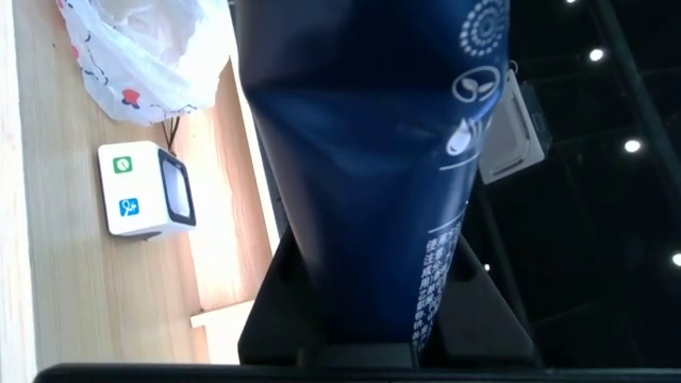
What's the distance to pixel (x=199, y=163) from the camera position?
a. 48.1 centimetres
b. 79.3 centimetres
b.
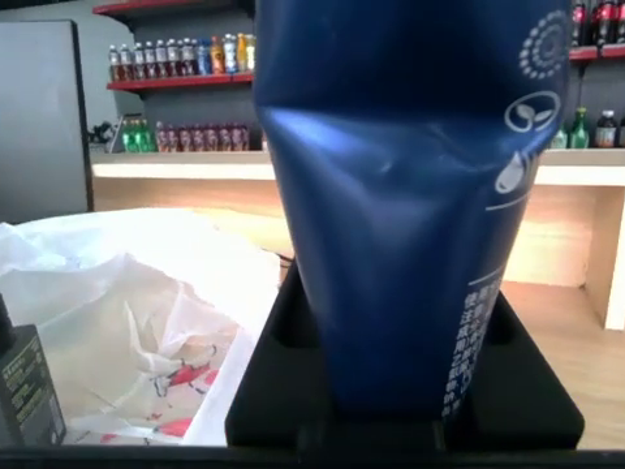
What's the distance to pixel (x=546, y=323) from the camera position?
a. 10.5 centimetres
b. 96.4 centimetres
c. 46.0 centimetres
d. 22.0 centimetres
c.
